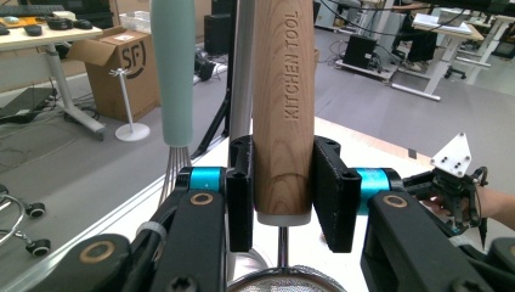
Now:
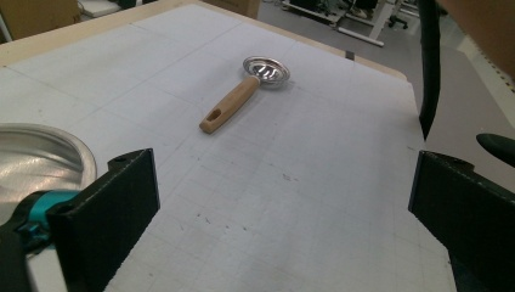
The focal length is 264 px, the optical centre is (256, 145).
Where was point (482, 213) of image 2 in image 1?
on the gripper
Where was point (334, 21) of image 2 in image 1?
[387, 77]
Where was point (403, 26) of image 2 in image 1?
[461, 76]
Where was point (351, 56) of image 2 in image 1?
[414, 155]
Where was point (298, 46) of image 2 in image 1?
[370, 153]
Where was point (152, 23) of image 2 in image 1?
hidden
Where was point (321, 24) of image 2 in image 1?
[373, 81]
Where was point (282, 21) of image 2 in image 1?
[336, 81]
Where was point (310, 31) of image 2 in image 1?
[363, 89]
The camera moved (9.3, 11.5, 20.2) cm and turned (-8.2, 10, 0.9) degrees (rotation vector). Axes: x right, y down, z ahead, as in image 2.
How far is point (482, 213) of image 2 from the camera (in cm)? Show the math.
Match in image 1: it moves with the camera, so can't triangulate
Estimated depth ≈ 6.6 cm
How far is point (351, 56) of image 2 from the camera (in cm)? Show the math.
Match in image 1: (414, 155)
Lens distortion: small
Without the rotation = (414, 155) rotated by (8.2, -10, -0.9) degrees = (357, 116)
Parallax in y = 116 - 56 = 60 px
Pixels from centre = 116 - 145 = -29 px
Depth = (focal length * move down - pixels from centre * move ahead) / parallax = (264 * 11.5 - (-29) * 20.2) / 60 = (3036 - (-585.8)) / 60 = 3621.8 / 60 = 60.4 cm
